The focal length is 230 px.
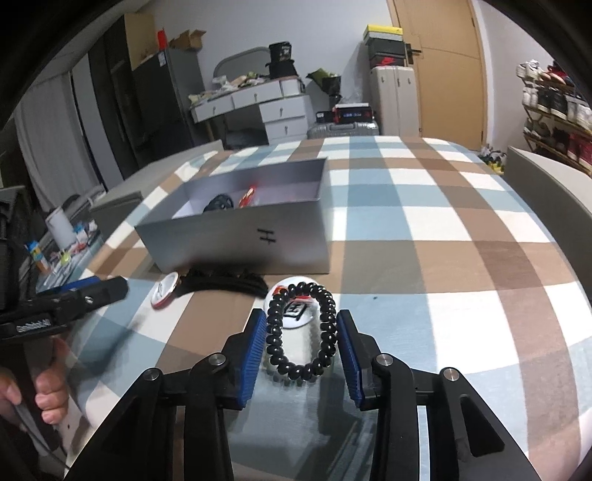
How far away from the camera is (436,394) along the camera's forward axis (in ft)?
0.198

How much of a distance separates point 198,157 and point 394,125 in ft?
4.543

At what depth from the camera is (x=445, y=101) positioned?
1.423 meters

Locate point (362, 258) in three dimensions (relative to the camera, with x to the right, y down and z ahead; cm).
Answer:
(5.0, 0.2, 18.5)

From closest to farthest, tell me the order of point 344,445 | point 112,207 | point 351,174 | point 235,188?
1. point 344,445
2. point 235,188
3. point 351,174
4. point 112,207

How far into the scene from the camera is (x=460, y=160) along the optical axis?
0.336 meters

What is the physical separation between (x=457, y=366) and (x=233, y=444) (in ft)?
0.444

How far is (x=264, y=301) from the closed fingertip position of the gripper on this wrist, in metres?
0.048

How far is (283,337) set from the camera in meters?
0.142

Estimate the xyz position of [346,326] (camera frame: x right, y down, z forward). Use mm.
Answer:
(21, 32, 100)

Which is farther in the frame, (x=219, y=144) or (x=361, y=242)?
(x=219, y=144)

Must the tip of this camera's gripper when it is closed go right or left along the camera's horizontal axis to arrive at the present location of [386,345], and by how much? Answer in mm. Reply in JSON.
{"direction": "right", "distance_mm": 50}

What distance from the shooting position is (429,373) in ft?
0.228

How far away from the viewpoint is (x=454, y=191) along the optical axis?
24.7 cm

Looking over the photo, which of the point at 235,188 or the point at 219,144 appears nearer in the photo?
the point at 235,188

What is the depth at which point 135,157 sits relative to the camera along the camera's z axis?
186.7 cm

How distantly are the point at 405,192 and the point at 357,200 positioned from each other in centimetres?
6.6

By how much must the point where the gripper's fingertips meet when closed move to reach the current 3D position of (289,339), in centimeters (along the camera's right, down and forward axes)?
(-0.9, 1.7, 1.1)

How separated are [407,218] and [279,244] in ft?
0.457

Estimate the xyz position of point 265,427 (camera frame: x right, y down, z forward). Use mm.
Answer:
(-20, 93, 98)

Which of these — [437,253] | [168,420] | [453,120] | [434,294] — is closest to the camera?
[168,420]

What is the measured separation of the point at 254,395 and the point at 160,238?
0.158m

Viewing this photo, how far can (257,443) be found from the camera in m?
0.090

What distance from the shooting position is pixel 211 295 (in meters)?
0.182

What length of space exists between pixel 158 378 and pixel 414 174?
367 mm

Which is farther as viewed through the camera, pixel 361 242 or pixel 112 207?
pixel 112 207

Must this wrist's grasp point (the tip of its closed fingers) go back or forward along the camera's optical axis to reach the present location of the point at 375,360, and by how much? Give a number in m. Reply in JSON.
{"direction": "back", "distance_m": 0.055}
